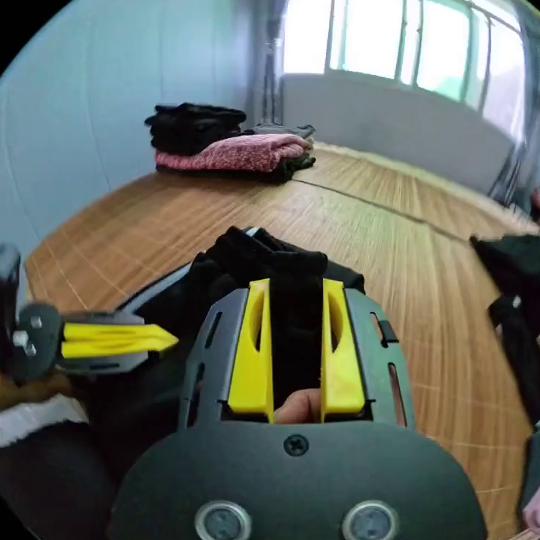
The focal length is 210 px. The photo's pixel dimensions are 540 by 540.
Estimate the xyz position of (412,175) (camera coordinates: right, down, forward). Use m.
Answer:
(0.859, -0.621, 1.011)

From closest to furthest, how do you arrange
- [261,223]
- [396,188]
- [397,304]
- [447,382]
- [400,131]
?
[447,382] → [397,304] → [261,223] → [396,188] → [400,131]

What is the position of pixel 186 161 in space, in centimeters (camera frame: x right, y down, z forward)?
(-37.5, -47.5, 81.2)

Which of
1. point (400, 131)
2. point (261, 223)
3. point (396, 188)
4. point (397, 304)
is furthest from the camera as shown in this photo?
point (400, 131)

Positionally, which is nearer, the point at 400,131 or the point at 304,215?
the point at 304,215

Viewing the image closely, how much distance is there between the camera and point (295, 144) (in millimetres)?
801

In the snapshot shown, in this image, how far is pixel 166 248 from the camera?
47.4cm

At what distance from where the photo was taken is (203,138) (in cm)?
76.6

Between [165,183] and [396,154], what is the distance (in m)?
2.055

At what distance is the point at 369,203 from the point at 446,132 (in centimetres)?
182.9

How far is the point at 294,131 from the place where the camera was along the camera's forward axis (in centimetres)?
107.8

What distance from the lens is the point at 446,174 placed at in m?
1.431

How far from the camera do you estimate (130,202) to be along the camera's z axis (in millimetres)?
705

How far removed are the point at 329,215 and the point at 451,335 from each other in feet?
1.459

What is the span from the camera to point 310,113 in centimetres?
191.8

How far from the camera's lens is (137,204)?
2.217 feet

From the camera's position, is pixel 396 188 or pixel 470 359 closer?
pixel 470 359

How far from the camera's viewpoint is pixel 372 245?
0.468m

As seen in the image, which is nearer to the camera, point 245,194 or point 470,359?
point 470,359

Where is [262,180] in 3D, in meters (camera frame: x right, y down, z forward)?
(-0.035, -0.340, 0.752)

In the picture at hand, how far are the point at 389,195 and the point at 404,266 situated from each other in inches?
17.94

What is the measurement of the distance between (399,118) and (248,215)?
2.074 metres

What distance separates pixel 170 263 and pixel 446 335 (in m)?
0.590
